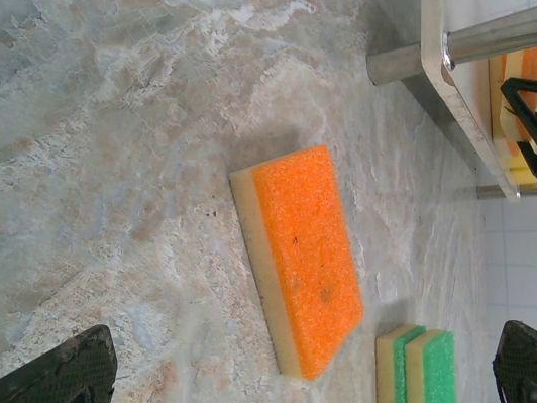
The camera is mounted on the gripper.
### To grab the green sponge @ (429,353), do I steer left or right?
right

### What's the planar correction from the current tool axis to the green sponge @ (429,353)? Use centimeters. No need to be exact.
right 10 centimeters; down 17 centimeters

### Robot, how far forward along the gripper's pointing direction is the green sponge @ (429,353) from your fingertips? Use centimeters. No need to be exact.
15 centimeters

